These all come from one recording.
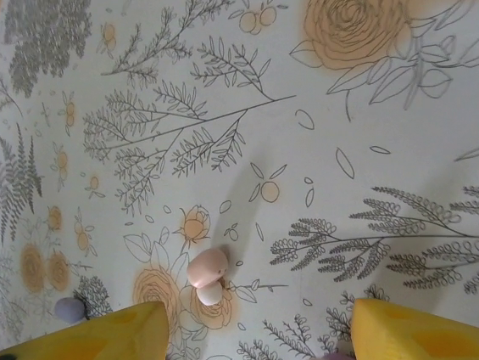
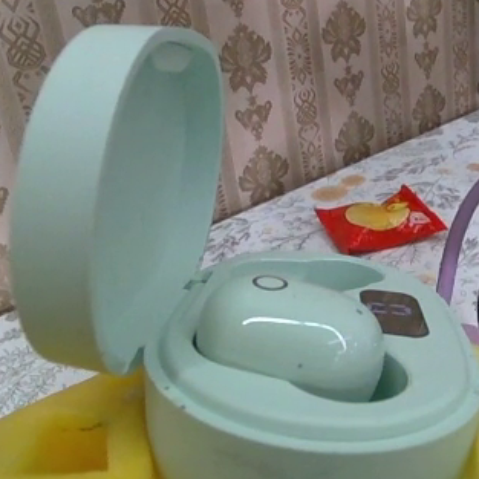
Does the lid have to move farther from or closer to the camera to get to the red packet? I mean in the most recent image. Farther.
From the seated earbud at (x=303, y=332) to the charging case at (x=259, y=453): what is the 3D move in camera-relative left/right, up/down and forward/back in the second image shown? 0.2 in left; 0.3 in down; 0.4 in back.
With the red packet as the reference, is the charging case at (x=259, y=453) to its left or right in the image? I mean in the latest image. Left.
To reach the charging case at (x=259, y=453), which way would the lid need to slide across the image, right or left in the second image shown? Right.
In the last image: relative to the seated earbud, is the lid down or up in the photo Up.
